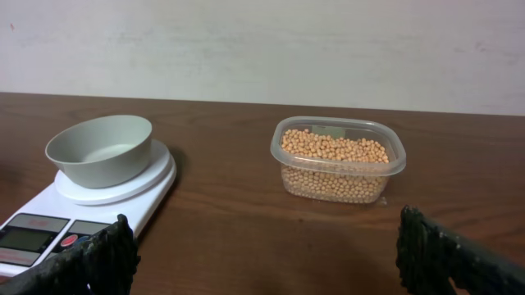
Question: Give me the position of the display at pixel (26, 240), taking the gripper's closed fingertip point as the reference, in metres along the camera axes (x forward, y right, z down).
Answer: (0.182, -0.245, 0.064)

